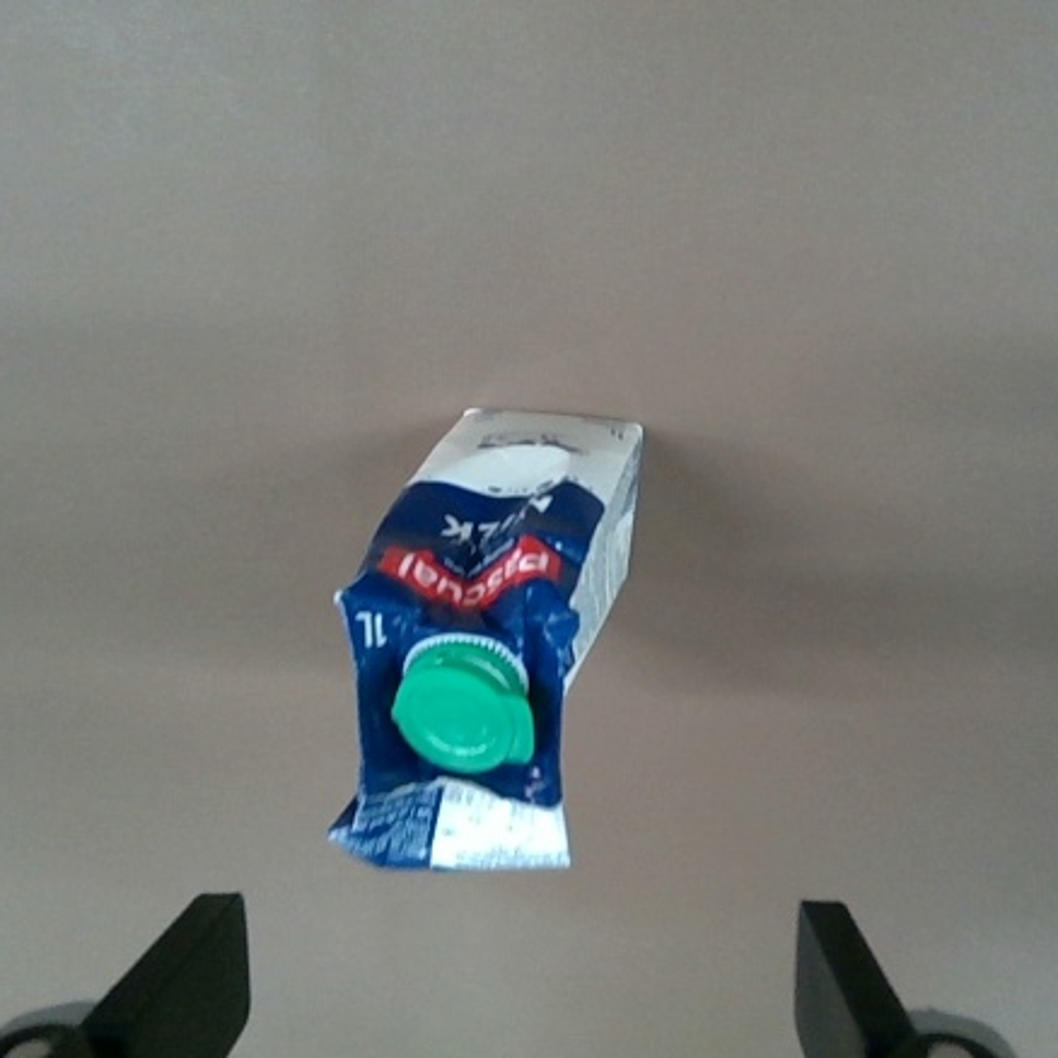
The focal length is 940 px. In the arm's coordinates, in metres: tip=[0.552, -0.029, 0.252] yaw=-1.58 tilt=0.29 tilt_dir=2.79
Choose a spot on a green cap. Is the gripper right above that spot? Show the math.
Green cap: pixel (460, 706)
Spot straight below the gripper: (597, 604)
Gap right in the picture ≈ -0.025 m
Gap up in the picture ≈ 0.009 m (measured parallel to the ground, though from here the point appears below the landing spot)
Picture right, in the arm's axes = (cos(yaw), sin(yaw)) = (cos(-1.58), sin(-1.58)) = (-0.009, -1.000)
Picture up, in the arm's axes = (-sin(yaw), cos(yaw)) = (1.000, -0.009)
Move = gap right × picture right + gap up × picture up = -0.025 × (-0.009, -1.000) + 0.009 × (1.000, -0.009) = (0.009, 0.025) m
Goal = tip + move = (0.552, -0.029) + (0.009, 0.025) = (0.561, -0.004) m
Distance to move = √(0.009² + 0.025²) = 0.027 m
Lined up (within 0.02 m)? 0.027 ≥ 0.02, so no
